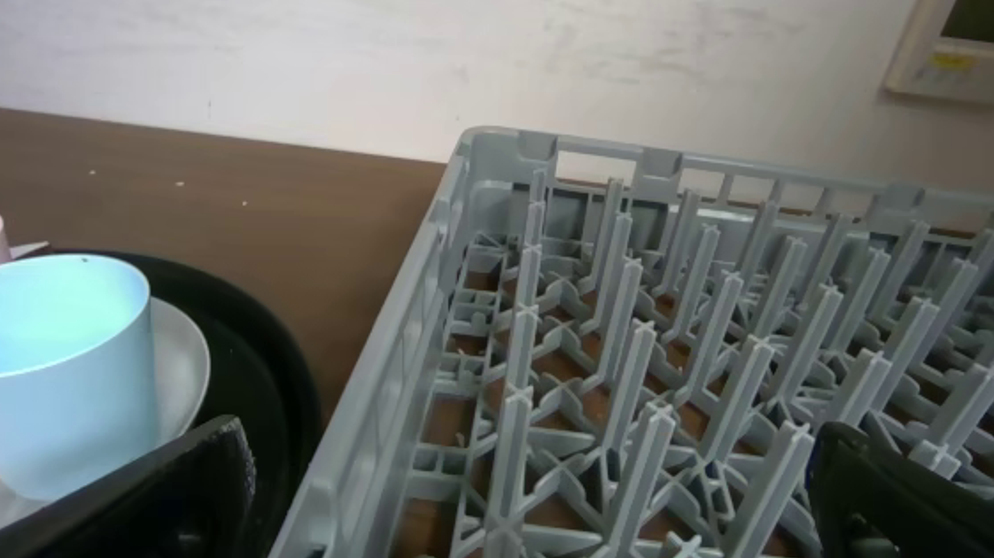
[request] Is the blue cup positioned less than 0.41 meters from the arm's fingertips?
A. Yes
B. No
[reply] A
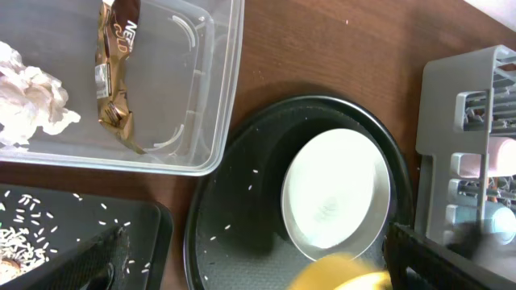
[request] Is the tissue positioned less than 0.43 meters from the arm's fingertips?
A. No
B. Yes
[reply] B
